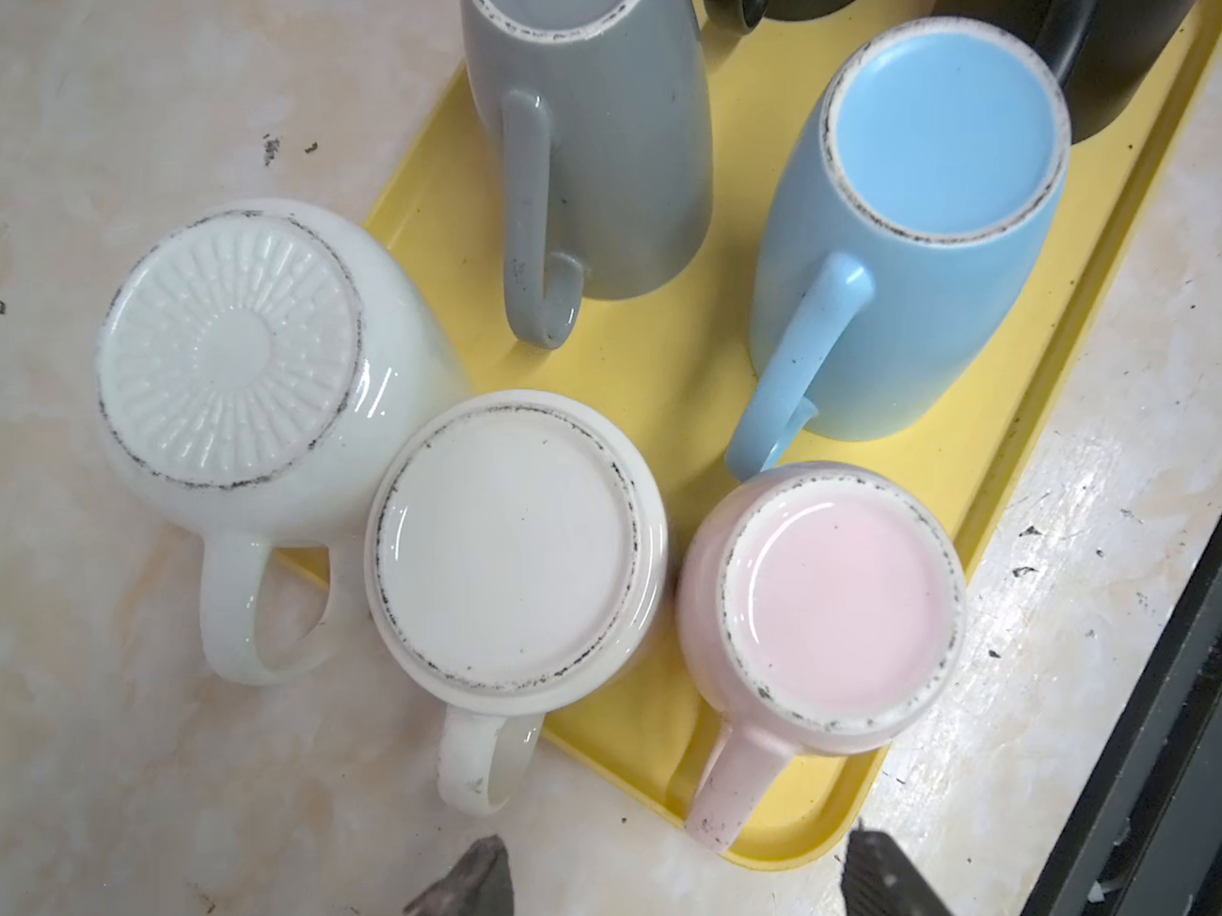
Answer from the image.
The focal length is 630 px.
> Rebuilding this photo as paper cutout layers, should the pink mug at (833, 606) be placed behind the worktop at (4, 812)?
no
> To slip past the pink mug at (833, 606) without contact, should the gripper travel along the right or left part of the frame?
left
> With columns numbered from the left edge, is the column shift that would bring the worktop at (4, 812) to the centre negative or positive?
positive
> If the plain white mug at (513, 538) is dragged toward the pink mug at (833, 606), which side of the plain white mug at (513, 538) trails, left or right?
left
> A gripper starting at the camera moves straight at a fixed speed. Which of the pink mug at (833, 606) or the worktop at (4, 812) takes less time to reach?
the pink mug
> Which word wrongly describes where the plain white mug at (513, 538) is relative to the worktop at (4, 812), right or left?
left
